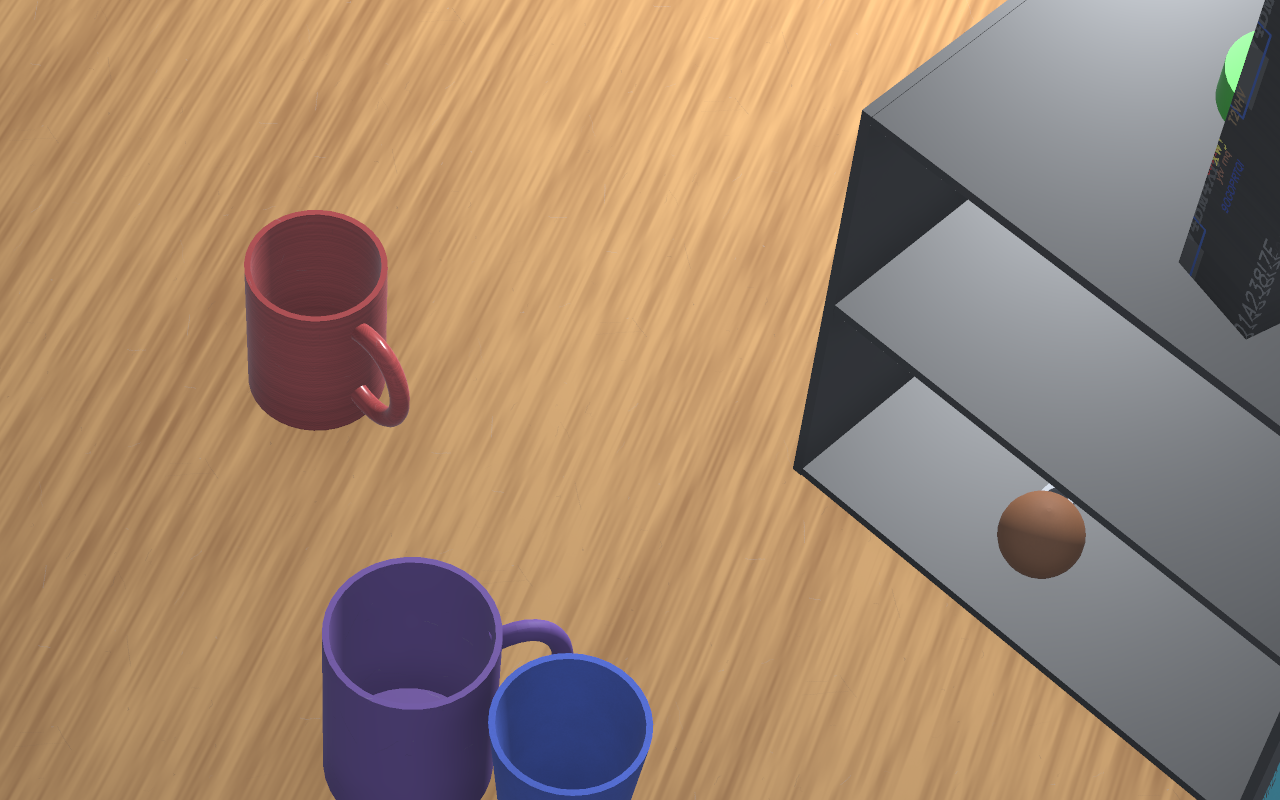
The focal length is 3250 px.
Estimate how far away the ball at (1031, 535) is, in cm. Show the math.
Real size ≈ 4.2 cm
Opposite edges: (997, 535), (1085, 535)
Size in pixels = 1085 − 997 = 88 px
Depth = focal length × real size / size in pixels = 3250 × 4.2 / 88 = 155.1 cm
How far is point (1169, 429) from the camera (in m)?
1.48
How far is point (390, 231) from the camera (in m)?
1.70
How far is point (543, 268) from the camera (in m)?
1.69
